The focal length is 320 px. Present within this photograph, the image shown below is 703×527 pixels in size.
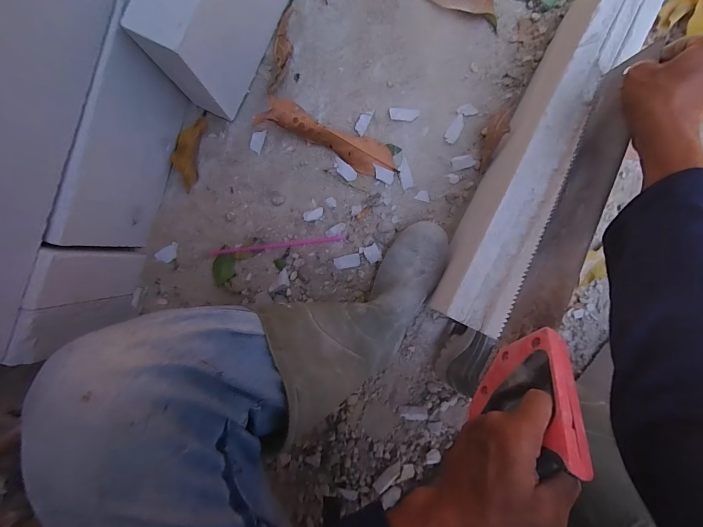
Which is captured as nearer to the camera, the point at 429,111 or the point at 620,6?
the point at 620,6

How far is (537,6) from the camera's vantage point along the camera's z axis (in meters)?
0.603

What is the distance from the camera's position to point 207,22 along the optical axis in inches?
16.78

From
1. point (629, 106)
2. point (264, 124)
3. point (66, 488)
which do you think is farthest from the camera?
point (264, 124)

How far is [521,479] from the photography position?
22.8 centimetres

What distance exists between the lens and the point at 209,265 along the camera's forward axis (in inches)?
23.54

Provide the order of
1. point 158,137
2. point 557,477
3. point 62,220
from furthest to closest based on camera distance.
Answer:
point 158,137, point 62,220, point 557,477

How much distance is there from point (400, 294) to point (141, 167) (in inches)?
17.85

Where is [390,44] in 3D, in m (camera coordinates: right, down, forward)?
(0.073, -0.407, 0.602)

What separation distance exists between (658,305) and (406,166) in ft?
1.387

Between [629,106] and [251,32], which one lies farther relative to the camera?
[251,32]

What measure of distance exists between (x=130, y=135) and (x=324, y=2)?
0.420 metres

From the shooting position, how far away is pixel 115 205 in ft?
1.600

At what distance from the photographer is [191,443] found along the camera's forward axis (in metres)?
0.216

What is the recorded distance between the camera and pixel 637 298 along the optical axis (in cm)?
26.3

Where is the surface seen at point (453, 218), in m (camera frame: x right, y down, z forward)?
(0.194, -0.085, 0.613)

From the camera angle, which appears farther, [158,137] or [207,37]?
[158,137]

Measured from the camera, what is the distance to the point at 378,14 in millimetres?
600

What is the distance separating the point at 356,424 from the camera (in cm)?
60.8

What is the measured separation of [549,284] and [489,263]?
3.70 inches

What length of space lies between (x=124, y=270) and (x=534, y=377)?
59.9cm

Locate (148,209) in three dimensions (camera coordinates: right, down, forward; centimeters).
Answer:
(-34.7, -9.3, 55.5)

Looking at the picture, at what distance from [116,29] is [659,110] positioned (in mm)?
609
